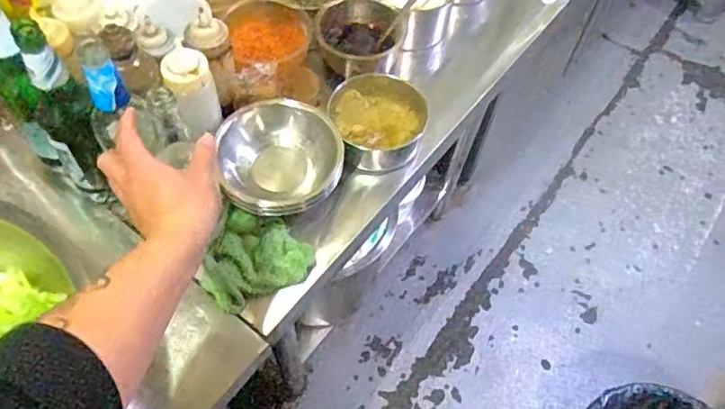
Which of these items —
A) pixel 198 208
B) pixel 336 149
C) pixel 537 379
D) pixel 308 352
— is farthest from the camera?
pixel 537 379

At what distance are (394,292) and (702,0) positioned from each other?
1777 mm

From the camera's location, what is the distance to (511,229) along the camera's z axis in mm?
1636

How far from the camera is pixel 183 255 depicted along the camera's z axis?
0.47m

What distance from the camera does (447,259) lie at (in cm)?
157.7

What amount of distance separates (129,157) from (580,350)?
1316mm

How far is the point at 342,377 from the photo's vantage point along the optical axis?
1391mm

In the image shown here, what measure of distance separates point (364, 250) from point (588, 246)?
2.927 ft

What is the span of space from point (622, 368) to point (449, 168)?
0.69 meters

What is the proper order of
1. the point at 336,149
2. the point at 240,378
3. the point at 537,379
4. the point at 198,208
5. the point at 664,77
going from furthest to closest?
the point at 664,77 → the point at 537,379 → the point at 336,149 → the point at 240,378 → the point at 198,208

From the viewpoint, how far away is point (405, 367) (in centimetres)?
141.2

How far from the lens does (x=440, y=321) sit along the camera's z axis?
1.49m

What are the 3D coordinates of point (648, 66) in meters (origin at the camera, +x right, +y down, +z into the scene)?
(1.044, -0.503, 2.035)

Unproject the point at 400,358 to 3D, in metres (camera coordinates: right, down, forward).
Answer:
(0.097, 0.391, 1.422)

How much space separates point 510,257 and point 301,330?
2.180 feet

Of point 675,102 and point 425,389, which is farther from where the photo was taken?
point 675,102

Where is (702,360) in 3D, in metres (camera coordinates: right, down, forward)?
(0.927, 0.425, 1.520)

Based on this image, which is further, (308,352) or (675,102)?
(675,102)

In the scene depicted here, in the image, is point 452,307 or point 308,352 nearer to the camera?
point 308,352

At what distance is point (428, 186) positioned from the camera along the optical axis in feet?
4.82

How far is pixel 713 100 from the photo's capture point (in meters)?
2.01

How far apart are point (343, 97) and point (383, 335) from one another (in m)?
0.80

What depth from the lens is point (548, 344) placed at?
58.34 inches
